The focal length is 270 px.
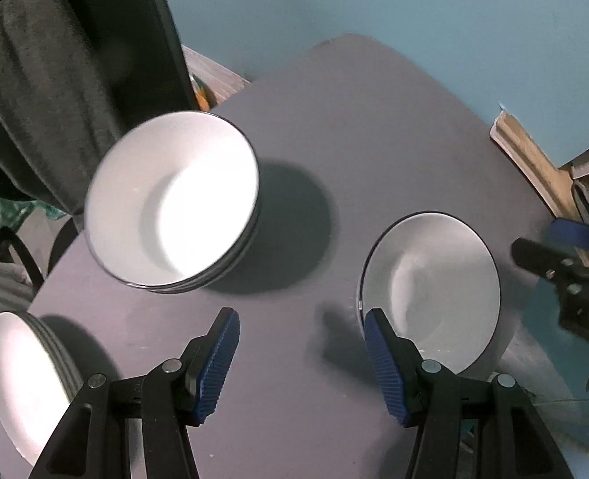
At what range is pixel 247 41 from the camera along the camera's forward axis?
48.4 centimetres

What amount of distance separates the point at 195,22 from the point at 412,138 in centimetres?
68.6

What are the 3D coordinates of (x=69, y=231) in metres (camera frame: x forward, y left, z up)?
(0.407, 0.453, 0.017)

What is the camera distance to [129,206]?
159mm

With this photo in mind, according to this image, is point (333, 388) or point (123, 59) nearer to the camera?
point (333, 388)

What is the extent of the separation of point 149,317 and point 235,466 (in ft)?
0.446

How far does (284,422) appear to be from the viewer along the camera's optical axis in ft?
0.540

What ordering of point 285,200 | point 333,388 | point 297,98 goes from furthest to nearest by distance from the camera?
1. point 297,98
2. point 285,200
3. point 333,388

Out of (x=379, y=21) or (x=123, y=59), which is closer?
(x=123, y=59)

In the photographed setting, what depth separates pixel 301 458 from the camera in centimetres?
15.6

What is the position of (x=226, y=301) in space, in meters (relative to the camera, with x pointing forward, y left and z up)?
(0.186, 0.049, -0.044)

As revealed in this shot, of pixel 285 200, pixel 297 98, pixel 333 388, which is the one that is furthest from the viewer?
pixel 297 98

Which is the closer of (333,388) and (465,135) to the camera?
(333,388)

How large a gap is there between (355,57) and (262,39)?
1.014 ft

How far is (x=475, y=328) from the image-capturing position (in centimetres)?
15.4

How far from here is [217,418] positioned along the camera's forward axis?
16.3cm

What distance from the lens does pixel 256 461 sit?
15.4cm

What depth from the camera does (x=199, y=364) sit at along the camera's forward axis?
0.243 ft

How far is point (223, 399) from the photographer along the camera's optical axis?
0.167m

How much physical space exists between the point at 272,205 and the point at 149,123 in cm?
10.8

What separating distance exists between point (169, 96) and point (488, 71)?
37.4cm

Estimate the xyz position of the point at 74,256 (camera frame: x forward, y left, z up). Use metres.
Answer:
(0.188, 0.202, -0.015)

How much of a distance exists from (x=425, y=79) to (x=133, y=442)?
1.565ft
